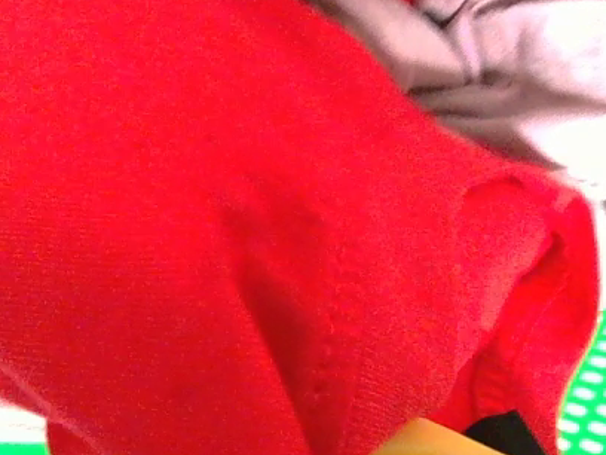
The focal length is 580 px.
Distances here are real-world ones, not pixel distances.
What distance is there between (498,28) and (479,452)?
0.409 feet

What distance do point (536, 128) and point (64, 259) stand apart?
0.464ft

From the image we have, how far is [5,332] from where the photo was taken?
0.063 meters

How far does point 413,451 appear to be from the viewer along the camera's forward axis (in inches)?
2.88

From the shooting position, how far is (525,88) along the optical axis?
0.167 metres

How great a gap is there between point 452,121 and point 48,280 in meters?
0.136

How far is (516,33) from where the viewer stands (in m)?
0.157

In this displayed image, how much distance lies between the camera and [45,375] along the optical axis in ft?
0.206

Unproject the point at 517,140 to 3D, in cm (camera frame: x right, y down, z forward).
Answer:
(6.3, -2.5, 16.8)

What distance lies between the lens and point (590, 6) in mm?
155

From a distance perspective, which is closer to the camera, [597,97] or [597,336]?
[597,97]

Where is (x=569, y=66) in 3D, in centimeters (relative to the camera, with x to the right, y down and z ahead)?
(7.4, -4.5, 15.9)

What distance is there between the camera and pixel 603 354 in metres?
0.229

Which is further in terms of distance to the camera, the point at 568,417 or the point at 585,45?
the point at 568,417

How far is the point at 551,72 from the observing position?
0.161 metres

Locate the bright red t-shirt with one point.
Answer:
[146,204]
